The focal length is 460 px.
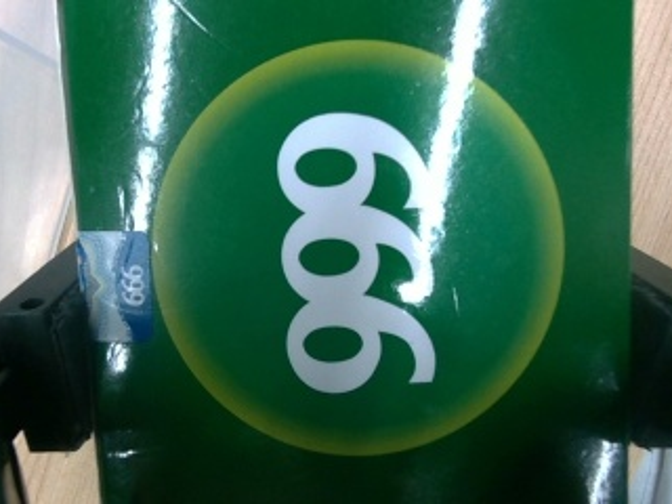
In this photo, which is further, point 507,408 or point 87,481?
point 87,481

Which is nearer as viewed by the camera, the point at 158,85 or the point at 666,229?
the point at 158,85

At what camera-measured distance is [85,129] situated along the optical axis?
67 mm

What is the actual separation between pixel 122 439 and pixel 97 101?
0.05 meters

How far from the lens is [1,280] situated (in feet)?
0.44

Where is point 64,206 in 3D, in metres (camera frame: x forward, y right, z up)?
(0.132, -0.082, 0.014)

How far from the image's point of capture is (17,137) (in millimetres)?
130

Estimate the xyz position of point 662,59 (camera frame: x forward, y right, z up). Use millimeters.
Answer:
(136, 94, 55)

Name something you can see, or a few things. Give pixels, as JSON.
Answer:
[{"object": "glossy green carton", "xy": [358, 263]}]

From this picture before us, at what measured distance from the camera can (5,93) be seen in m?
0.13

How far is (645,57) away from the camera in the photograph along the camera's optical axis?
13.6 centimetres

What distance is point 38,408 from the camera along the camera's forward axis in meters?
0.07

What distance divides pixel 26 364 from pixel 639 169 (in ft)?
0.52

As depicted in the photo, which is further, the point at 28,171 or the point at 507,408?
the point at 28,171

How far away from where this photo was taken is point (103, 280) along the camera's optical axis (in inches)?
2.77

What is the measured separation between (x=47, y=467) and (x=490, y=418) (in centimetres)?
13.9

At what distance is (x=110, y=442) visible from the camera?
73mm

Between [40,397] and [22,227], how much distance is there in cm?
8.6
